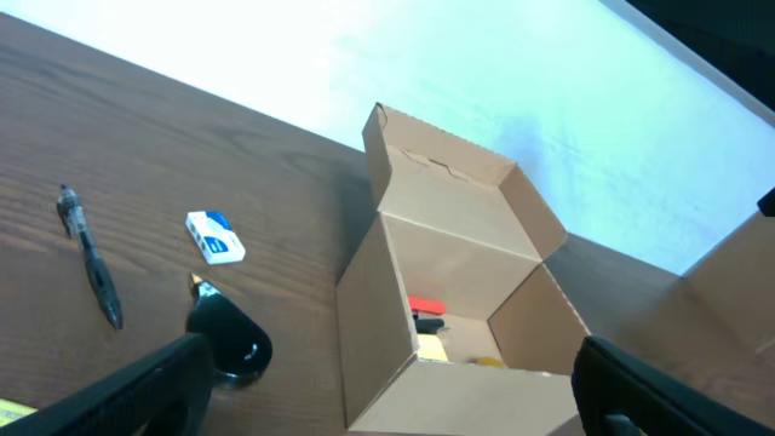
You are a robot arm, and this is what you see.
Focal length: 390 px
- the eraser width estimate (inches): 1.3
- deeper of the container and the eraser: eraser
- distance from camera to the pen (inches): 10.7
